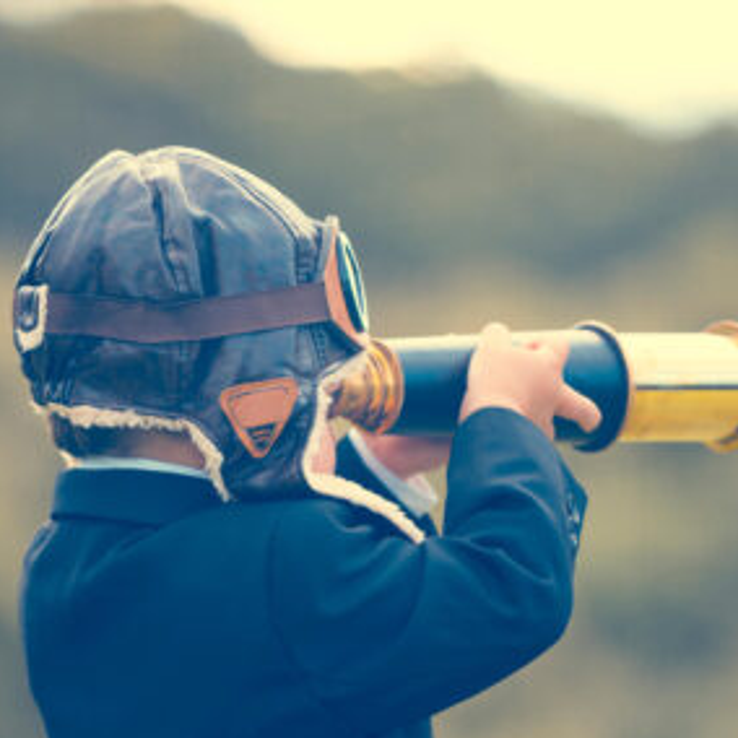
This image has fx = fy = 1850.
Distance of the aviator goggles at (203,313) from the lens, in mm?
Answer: 1010 mm
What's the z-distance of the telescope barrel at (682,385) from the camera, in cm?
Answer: 121.0 cm
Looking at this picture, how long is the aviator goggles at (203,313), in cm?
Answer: 19.5 cm
